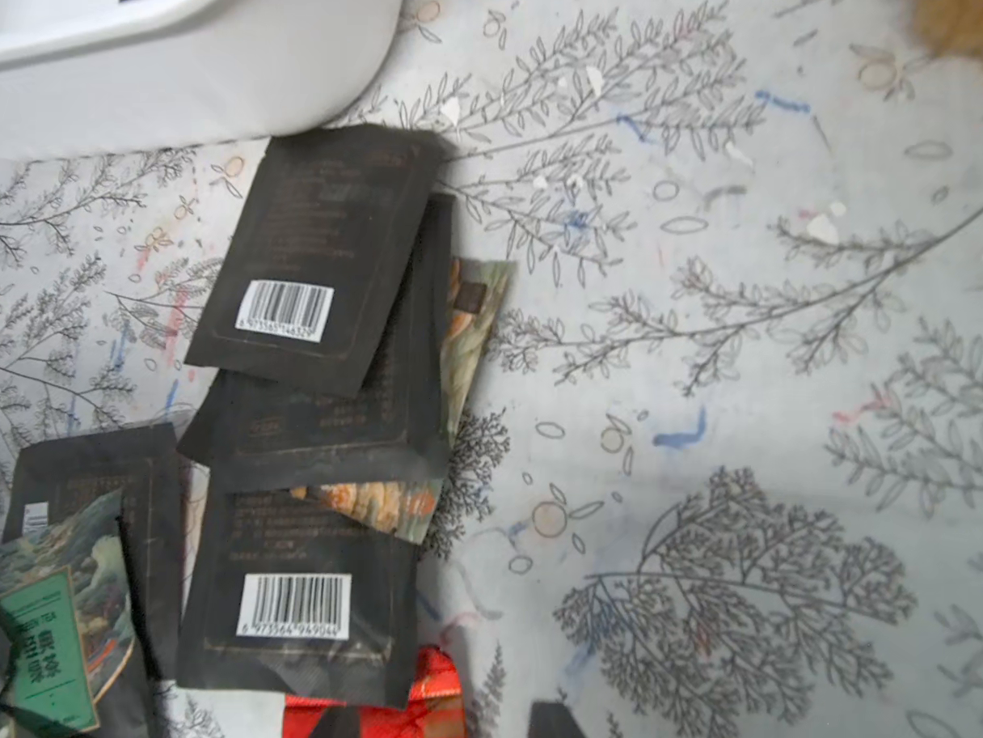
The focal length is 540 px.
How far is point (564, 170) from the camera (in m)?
0.16
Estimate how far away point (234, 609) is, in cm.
16.1
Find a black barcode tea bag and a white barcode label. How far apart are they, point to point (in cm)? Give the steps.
Black barcode tea bag: at (301, 296), depth: about 16.8 cm
White barcode label: at (291, 607), depth: about 15.6 cm
Difference in the image plane: about 8.6 cm
Depth difference = 16.8 - 15.6 = 1.2 cm
Straight-line distance = sqrt(difference in the image plane^2 + depth difference^2) = sqrt(8.6^2 + 1.2^2) = 8.7 cm
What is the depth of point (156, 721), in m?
0.18
